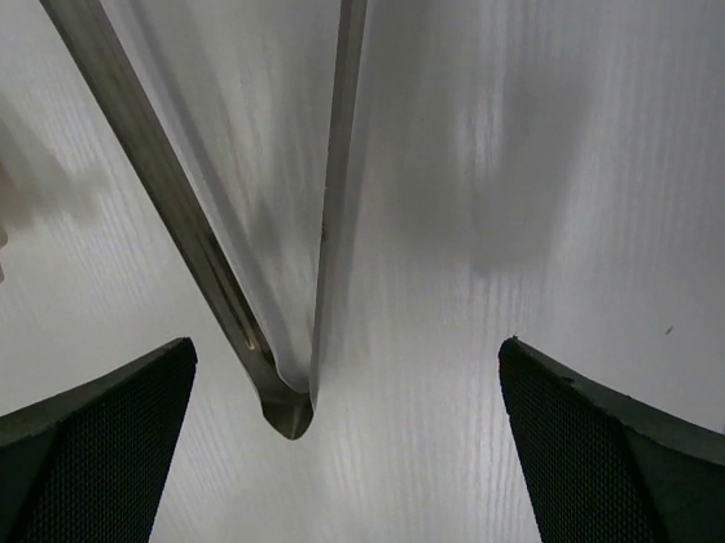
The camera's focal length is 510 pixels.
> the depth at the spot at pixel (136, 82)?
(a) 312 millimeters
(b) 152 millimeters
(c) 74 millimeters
b
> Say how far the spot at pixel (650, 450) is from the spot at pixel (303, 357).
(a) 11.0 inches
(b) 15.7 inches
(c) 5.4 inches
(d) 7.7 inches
c
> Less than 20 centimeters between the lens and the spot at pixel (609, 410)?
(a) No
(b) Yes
b
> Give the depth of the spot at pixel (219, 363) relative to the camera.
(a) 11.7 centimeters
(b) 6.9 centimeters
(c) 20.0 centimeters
c
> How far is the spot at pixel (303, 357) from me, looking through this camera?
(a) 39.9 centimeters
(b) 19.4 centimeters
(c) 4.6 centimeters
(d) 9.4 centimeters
b
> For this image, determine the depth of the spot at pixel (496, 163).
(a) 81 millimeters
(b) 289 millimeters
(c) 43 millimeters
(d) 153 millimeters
d
